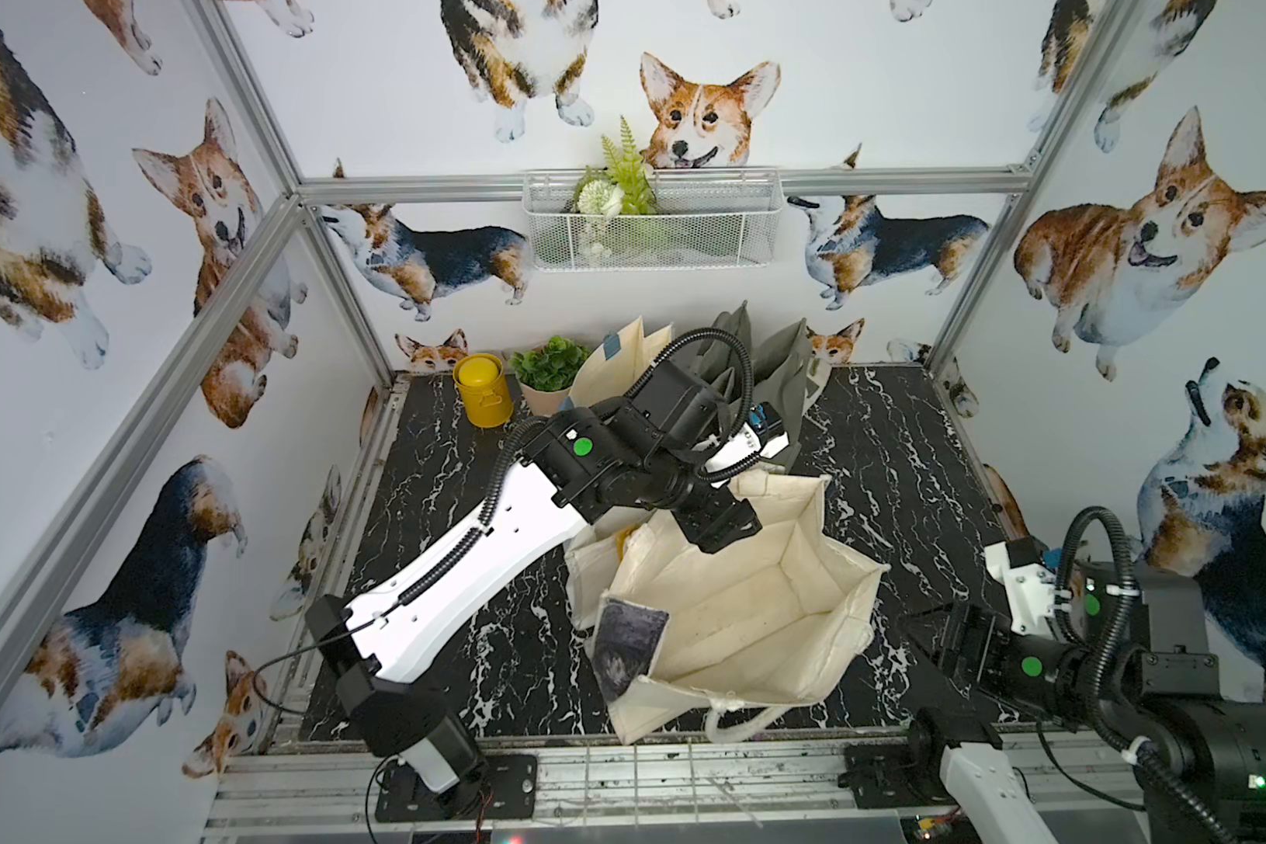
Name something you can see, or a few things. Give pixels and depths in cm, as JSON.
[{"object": "white wire mesh basket", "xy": [642, 225], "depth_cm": 86.8}, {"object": "aluminium frame rail structure", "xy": [576, 792], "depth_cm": 75.8}, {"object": "yellow cylindrical canister", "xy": [486, 396], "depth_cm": 108.1}]
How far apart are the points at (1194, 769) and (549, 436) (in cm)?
45.9
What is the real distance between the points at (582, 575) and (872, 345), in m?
0.84
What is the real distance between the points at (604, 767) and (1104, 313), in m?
0.96
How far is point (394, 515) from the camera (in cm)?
101.9
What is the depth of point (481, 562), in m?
0.42
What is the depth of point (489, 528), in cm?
43.2
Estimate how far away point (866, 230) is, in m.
1.04
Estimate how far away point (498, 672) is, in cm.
85.1
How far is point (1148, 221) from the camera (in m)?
0.77
